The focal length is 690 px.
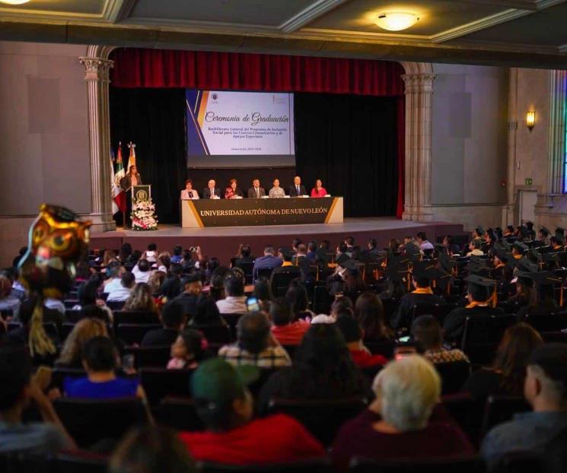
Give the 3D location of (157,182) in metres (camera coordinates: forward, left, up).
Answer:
(17.27, 3.17, 1.35)

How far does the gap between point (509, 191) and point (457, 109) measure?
254 cm

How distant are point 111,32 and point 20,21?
101cm

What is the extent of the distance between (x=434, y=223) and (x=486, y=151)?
3091 millimetres

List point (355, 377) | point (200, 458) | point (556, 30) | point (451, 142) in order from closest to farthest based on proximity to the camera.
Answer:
1. point (200, 458)
2. point (355, 377)
3. point (556, 30)
4. point (451, 142)

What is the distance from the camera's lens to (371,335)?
4512 mm

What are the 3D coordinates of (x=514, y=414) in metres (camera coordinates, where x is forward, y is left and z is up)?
(2.53, -0.85, -0.66)

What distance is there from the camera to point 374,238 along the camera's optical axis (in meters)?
14.1

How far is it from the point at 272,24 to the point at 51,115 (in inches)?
279

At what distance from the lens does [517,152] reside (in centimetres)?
1752

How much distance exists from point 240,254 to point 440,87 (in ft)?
29.1

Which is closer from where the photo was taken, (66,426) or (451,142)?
(66,426)

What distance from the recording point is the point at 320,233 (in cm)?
1323

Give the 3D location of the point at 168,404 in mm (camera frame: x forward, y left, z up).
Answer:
(2740, 458, -671)

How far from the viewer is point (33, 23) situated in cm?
772

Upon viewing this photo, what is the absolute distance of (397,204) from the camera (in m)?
18.3

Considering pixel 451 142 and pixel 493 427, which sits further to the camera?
pixel 451 142

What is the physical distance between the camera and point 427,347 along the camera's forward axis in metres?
3.67

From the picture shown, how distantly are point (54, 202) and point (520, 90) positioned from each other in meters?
11.5

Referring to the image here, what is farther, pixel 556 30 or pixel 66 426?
pixel 556 30

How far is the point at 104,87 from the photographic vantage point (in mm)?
14281

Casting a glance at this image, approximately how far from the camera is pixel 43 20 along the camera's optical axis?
7734 millimetres

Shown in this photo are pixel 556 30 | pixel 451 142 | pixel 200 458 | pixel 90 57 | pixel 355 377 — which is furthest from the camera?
pixel 451 142
